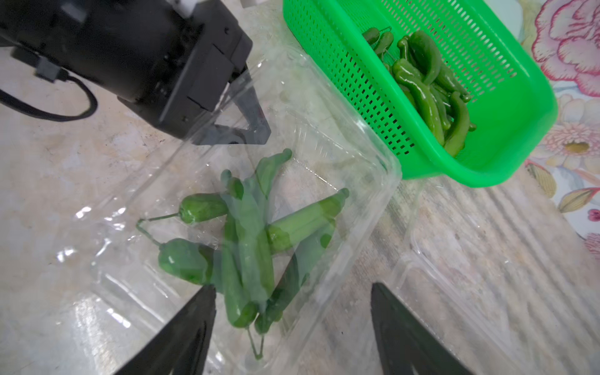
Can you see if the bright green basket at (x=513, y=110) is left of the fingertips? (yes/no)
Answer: No
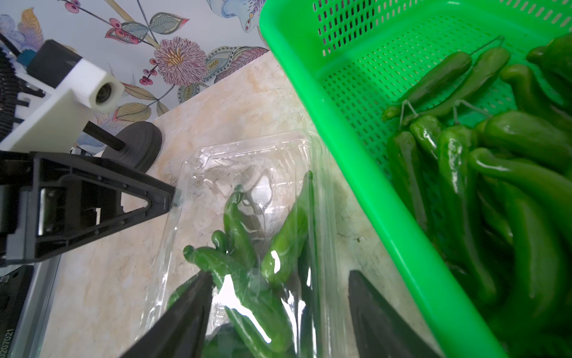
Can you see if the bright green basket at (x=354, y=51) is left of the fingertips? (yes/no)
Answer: No
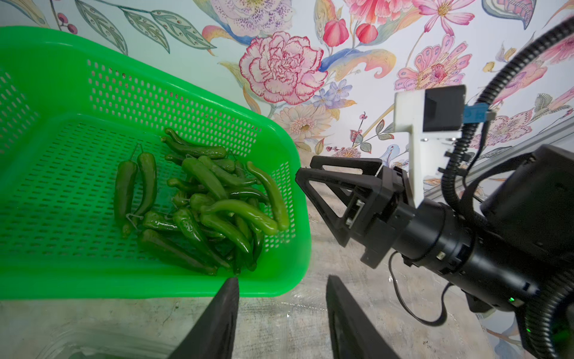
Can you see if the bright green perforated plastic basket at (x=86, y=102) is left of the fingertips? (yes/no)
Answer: Yes
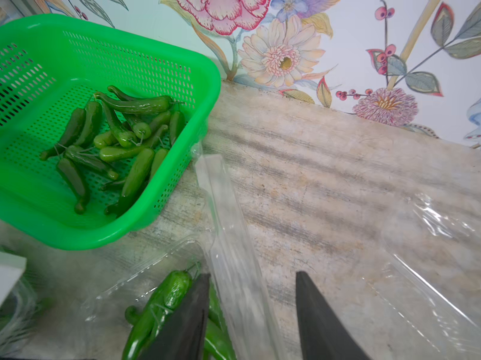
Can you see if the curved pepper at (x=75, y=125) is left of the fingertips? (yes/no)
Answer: Yes
